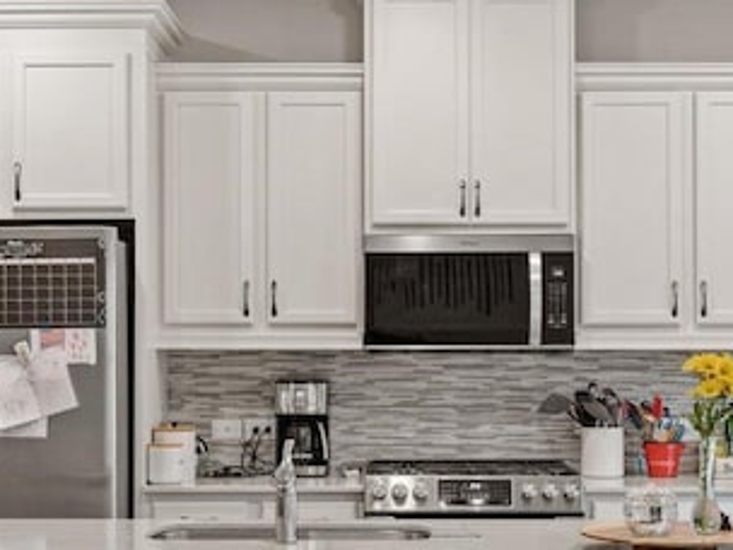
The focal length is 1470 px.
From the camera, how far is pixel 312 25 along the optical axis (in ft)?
18.5

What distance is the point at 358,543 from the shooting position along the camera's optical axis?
3.54 meters

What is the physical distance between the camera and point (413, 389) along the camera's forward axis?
18.3ft

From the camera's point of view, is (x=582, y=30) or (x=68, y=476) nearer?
(x=68, y=476)

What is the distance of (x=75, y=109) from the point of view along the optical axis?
5039 mm

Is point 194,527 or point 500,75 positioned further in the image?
point 500,75

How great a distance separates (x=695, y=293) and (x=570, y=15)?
1080 millimetres

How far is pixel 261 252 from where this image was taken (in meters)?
5.23

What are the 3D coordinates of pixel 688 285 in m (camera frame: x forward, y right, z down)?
(5.23, 1.15, 0.04)

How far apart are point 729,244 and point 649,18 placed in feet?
3.21

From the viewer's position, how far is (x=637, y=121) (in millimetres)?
5259

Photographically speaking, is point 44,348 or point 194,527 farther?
point 44,348

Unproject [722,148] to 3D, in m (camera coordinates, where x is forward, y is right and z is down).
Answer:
(5.25, 1.27, -0.45)

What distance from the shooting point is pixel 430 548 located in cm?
347

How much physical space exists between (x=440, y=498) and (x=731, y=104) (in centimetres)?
175

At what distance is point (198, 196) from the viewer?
5248mm

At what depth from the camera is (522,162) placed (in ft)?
17.0

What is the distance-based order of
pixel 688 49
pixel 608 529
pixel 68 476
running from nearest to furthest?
1. pixel 608 529
2. pixel 68 476
3. pixel 688 49

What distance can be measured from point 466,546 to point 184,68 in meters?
2.39

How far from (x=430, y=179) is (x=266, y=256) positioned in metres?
0.64

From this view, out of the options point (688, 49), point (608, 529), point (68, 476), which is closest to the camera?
point (608, 529)

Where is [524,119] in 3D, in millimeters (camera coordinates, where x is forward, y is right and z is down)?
(5175, 556, -547)

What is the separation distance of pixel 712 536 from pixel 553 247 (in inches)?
77.9
